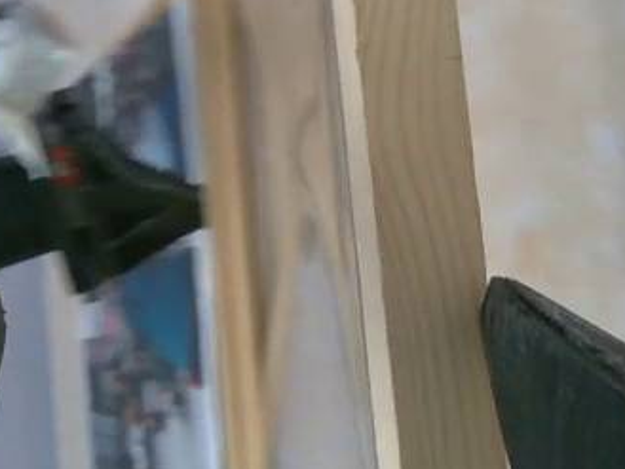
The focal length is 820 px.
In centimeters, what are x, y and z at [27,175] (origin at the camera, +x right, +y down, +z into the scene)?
(-14.1, -2.9, 39.7)

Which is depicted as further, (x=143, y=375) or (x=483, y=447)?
(x=143, y=375)

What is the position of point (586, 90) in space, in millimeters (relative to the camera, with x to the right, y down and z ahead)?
(90, -48, 275)

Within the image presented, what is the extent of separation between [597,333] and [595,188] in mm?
168

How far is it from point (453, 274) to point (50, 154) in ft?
0.949

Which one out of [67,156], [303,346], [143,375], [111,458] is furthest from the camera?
[111,458]

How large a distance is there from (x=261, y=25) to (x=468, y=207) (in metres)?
0.327

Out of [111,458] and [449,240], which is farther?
[111,458]

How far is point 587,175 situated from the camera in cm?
27.6

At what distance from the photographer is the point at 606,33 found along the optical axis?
0.875ft

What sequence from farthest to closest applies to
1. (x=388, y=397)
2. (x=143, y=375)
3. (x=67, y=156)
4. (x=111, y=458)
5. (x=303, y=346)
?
(x=111, y=458) → (x=143, y=375) → (x=303, y=346) → (x=67, y=156) → (x=388, y=397)

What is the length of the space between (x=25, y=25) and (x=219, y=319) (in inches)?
8.06

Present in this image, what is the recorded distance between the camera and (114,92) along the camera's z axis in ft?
2.174

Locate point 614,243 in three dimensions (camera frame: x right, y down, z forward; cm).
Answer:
(9.6, 0.3, 27.0)

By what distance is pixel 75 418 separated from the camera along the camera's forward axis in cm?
81.0

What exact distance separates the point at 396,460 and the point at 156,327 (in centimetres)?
48.5

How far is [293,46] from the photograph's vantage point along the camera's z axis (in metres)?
0.424

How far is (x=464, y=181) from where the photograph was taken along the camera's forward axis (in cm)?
15.1

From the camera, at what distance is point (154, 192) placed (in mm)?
447

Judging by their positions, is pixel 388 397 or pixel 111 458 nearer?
pixel 388 397

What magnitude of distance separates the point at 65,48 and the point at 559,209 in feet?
0.762

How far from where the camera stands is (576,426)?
10.9 cm

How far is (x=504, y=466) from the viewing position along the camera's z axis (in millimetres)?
148
